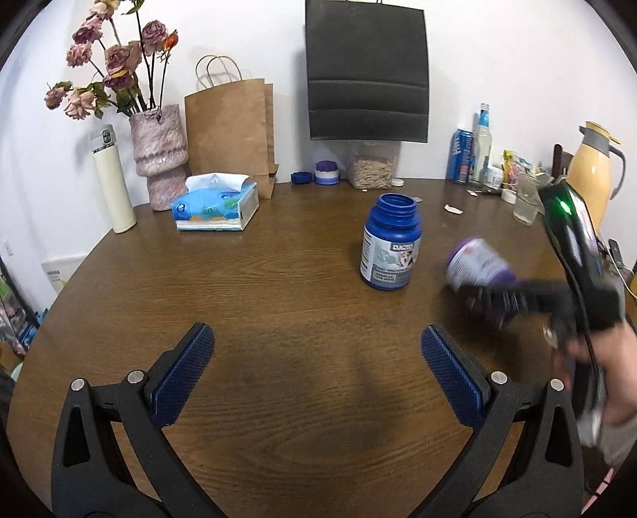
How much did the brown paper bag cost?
I can't tell the bag's price from a photo.
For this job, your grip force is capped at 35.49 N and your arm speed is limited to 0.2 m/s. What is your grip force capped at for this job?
My grip force is capped at 35.49 N.
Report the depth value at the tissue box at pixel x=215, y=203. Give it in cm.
The camera depth at the tissue box at pixel x=215, y=203 is 36.7 cm.
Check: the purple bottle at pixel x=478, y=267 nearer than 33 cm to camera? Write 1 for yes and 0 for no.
1
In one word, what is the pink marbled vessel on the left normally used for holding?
Flowers
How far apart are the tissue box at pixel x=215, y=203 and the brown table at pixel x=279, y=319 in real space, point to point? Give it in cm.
The segment joining the tissue box at pixel x=215, y=203 and the brown table at pixel x=279, y=319 has a length of 23.0 cm.
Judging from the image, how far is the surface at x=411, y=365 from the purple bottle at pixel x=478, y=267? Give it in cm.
As the crow flies, the surface at x=411, y=365 to the purple bottle at pixel x=478, y=267 is 12.9 cm.
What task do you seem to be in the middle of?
Handling bottles on a table
